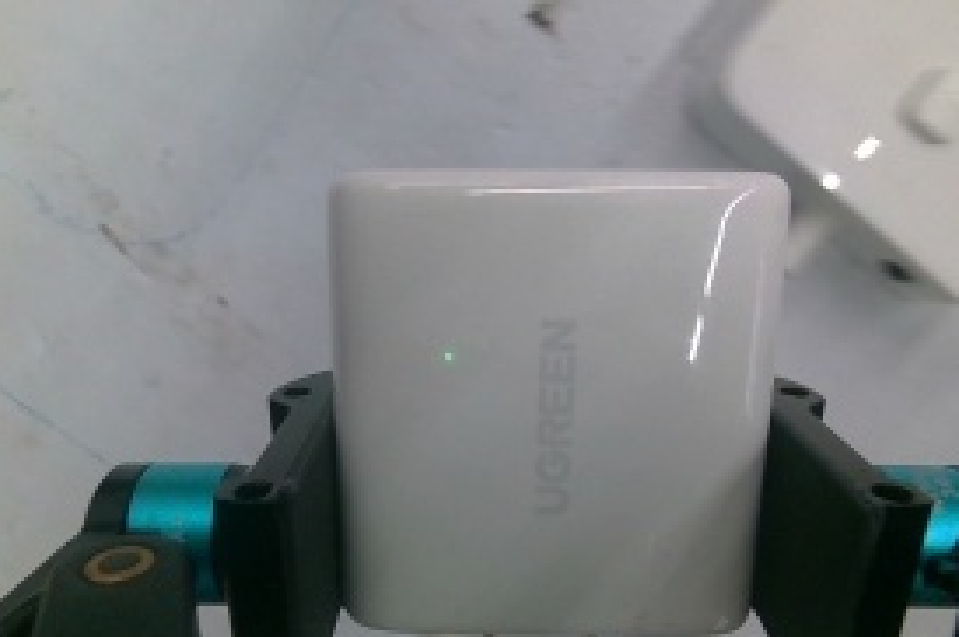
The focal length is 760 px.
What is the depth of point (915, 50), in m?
0.160
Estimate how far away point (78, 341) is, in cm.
21.1
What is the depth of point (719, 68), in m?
0.166
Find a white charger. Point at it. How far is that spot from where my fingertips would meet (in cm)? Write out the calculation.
Where the fingertips would meet: at (538, 462), depth ≈ 11.2 cm
White charger: at (558, 295), depth ≈ 8.3 cm
Forward = object depth - fingertip depth = 8.3 - 11.2 = -2.9 cm
Right of the fingertips ≈ -0.1 cm
Down from the fingertips ≈ -2.0 cm
Straight-line distance = √(forward² + right² + down²) = √((-2.9)² + (-0.1)² + (-2.0)²) = 3.5 cm
